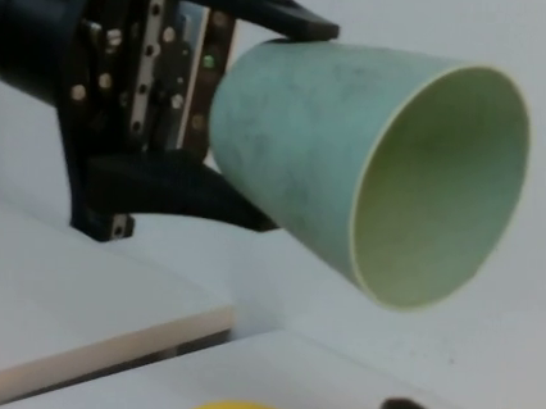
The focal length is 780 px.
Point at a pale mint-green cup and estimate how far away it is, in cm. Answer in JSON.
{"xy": [328, 144], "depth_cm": 20.9}
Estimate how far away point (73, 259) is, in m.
1.000
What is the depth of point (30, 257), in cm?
99.5
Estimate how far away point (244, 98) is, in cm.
24.5
